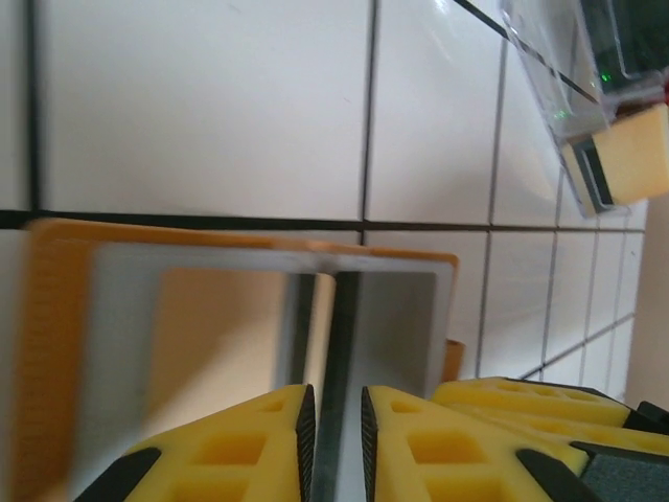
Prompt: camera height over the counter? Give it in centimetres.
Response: approximately 10.4 cm

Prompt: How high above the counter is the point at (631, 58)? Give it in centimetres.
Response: approximately 4.0 cm

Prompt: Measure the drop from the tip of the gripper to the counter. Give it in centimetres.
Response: approximately 4.1 cm

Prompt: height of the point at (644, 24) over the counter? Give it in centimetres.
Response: approximately 4.7 cm

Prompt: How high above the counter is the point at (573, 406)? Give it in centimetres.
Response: approximately 6.7 cm

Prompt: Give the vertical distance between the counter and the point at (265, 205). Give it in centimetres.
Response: approximately 0.0 cm

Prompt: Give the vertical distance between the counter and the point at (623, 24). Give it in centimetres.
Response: approximately 3.9 cm

